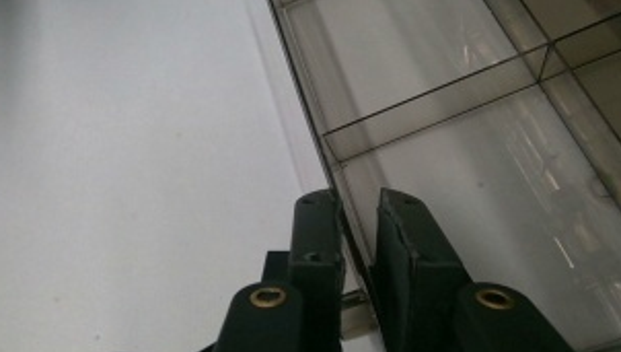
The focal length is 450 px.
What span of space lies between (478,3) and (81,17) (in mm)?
173

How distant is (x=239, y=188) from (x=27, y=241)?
8.3 cm

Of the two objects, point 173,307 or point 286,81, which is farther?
point 286,81

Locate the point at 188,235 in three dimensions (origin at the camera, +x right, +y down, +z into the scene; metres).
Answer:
(-0.040, 0.020, 0.145)

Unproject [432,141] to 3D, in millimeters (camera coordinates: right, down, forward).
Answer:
(37, -11, 137)

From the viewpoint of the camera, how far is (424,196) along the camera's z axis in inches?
5.12

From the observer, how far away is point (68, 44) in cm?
20.3

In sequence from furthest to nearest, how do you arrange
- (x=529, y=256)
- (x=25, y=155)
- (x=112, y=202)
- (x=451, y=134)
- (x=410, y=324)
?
1. (x=25, y=155)
2. (x=112, y=202)
3. (x=451, y=134)
4. (x=529, y=256)
5. (x=410, y=324)

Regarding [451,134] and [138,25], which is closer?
[451,134]

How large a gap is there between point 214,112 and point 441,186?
85 mm

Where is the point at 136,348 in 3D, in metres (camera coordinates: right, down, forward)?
(-0.053, 0.052, 0.133)

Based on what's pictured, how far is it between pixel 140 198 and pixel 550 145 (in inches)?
5.19

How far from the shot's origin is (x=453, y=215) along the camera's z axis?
126 mm

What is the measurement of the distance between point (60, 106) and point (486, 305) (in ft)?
0.609

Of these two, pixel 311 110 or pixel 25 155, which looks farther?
pixel 25 155

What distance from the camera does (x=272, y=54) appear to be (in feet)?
0.554

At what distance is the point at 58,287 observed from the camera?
149mm

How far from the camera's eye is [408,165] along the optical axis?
136 mm

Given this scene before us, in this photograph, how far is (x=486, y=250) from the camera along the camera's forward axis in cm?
11.9

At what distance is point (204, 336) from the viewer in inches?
4.95

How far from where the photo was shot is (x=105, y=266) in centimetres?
14.8

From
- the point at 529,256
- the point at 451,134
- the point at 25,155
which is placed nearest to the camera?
the point at 529,256
